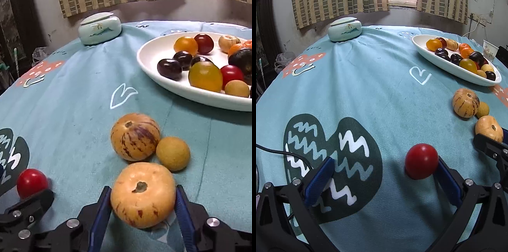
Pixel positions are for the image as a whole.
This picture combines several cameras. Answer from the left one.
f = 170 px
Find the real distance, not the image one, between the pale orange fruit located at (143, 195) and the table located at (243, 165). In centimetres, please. Best guess: 9 centimeters.
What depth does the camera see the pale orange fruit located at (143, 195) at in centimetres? 10 centimeters from the camera.
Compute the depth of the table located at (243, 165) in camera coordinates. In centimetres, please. Roughly 13 centimeters from the viewpoint.
